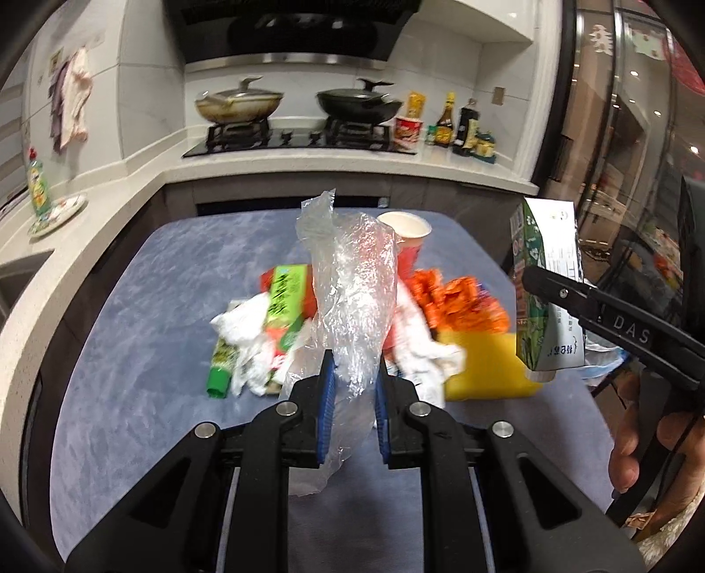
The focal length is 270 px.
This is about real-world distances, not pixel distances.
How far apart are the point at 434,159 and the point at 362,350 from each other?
2.907 feet

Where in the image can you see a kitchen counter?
(308, 161)

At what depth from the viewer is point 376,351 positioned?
12.4 cm

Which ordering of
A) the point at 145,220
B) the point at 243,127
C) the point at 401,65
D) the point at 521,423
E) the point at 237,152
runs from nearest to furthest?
the point at 521,423, the point at 145,220, the point at 237,152, the point at 243,127, the point at 401,65

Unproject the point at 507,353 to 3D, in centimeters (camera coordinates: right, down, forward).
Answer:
(17.1, 7.4, 26.1)

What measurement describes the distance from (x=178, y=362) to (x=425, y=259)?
0.39 metres

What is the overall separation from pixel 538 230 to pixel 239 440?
20.2cm

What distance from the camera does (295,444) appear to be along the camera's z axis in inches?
2.50

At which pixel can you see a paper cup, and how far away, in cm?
[408, 238], 32.5 cm

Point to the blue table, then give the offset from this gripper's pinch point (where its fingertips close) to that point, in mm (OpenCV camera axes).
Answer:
(146, 335), offset (-263, 27, 136)

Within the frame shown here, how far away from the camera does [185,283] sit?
34.6 cm

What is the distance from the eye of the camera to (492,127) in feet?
3.38

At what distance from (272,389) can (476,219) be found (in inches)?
37.15

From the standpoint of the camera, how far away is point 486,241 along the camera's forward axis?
101.3cm

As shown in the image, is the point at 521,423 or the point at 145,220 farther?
the point at 145,220

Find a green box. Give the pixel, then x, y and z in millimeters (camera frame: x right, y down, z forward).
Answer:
(287, 304), at (-72, 20, 290)

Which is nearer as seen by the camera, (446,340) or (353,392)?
(353,392)

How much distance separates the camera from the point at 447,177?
78.2 centimetres

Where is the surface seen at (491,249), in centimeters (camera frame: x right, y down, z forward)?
(59.3, -15.9, 105.4)

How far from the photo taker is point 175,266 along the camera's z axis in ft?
1.23

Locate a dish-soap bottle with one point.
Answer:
[38, 185]

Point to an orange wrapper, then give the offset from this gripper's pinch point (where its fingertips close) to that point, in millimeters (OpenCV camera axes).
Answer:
[458, 300], offset (123, -19, 170)

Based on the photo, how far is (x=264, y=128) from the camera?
77.7 cm
